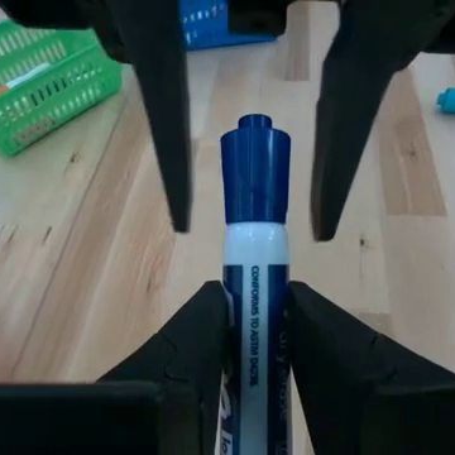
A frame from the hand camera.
State the distance between the gripper fingertips and the blue marker at pixel (255, 190). Roughly is fine. Reply in plain English. Answer: About 3 cm.
